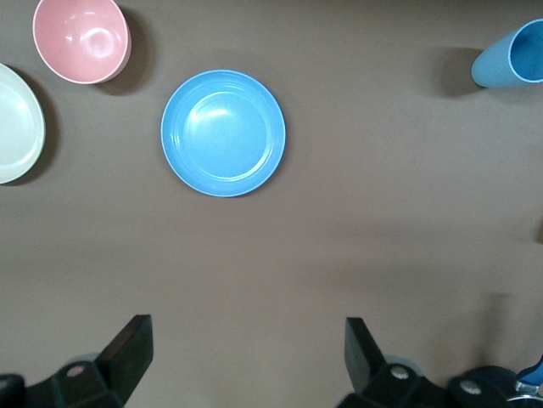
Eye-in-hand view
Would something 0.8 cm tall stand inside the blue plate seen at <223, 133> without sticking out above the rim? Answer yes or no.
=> yes
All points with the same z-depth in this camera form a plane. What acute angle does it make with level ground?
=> 10°
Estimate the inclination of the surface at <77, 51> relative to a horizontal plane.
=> 21°
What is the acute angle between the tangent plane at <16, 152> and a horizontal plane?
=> 2°
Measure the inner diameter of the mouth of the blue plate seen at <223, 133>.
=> 18.5 cm
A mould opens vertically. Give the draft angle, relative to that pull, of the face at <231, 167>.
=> 89°
